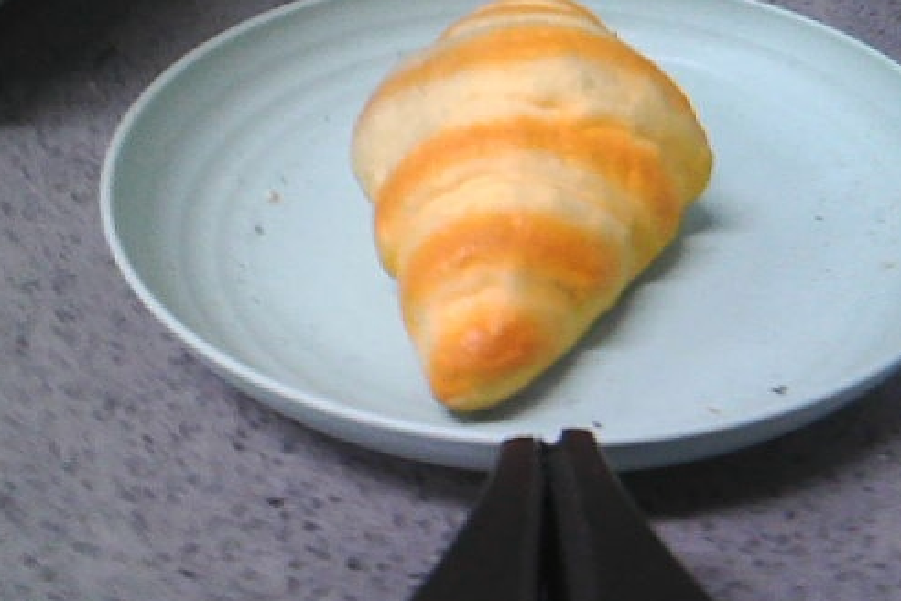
### Hey, how wide's the bread? No need to be exact.
Approximately 7 centimeters

### Need the closer of the pale mint round plate and the bread to the camera.
The bread

